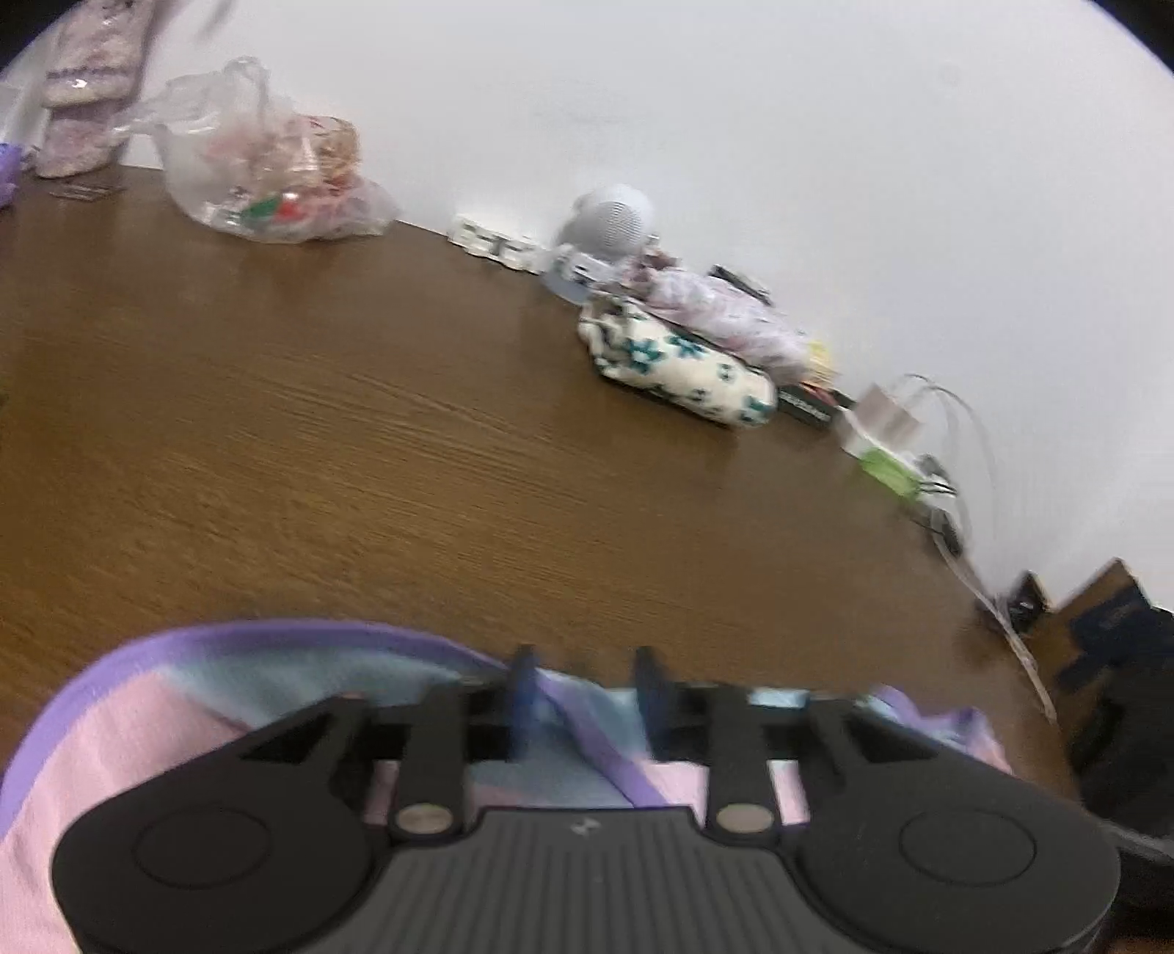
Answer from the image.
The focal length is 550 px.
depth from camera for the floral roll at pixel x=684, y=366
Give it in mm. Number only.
389
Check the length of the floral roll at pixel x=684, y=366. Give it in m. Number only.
0.180
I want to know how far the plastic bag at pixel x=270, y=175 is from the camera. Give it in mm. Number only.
317
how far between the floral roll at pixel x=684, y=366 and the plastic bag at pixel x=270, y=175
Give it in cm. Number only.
37.5
